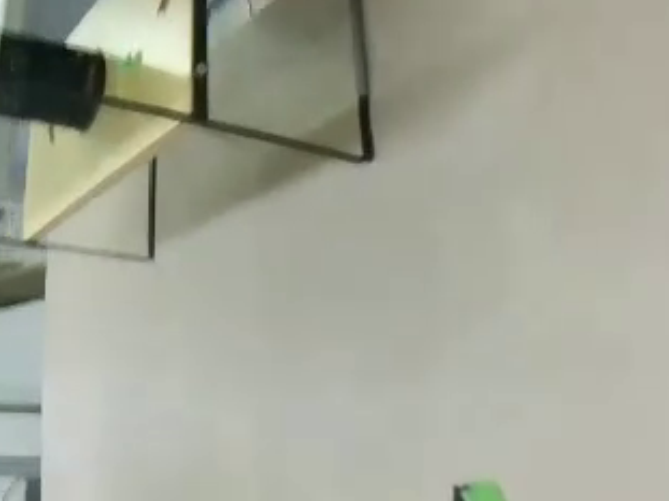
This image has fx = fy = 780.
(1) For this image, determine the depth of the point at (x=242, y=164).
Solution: Around 0.773 meters.
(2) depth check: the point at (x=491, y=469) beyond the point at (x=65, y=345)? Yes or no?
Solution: No.
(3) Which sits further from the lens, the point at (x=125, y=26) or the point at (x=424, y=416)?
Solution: The point at (x=125, y=26).
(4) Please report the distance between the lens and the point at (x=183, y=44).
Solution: Around 0.539 meters.
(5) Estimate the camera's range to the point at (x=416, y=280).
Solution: Around 0.562 meters.
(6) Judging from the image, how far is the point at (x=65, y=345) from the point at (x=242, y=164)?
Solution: Around 0.522 meters.
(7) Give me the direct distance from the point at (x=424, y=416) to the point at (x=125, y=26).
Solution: Around 0.406 meters.
